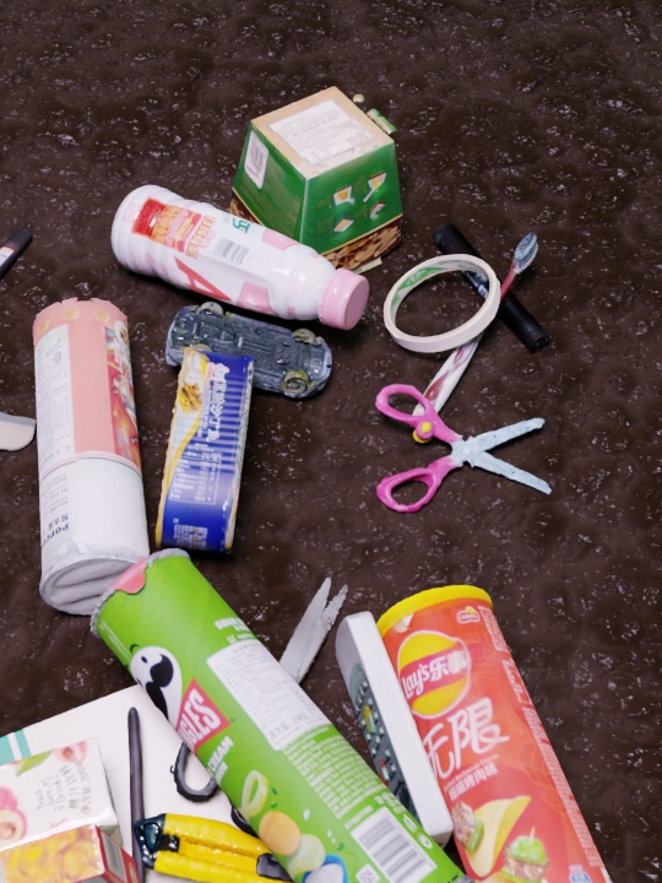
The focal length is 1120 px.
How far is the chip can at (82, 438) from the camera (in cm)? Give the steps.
Edges: (82, 300), (92, 614)
Physical size across the line of sight ~ 20.8 cm
Apparent size = sqrt((92 - 82)**2 + (614 - 300)**2) = 314 px
Depth = focal length * physical size / apparent size = 1120 * 20.8 / 314 = 74.2 cm
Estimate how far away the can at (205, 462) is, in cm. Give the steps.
Edges: (219, 353), (192, 550)
Physical size across the line of sight ~ 13.1 cm
Apparent size = sqrt((219 - 192)**2 + (550 - 353)**2) = 199 px
Depth = focal length * physical size / apparent size = 1120 * 13.1 / 199 = 73.7 cm
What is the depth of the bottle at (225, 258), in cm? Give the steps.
Edges: (113, 219), (365, 308)
Physical size across the line of sight ~ 19.7 cm
Apparent size = sqrt((365 - 113)**2 + (308 - 219)**2) = 267 px
Depth = focal length * physical size / apparent size = 1120 * 19.7 / 267 = 82.6 cm
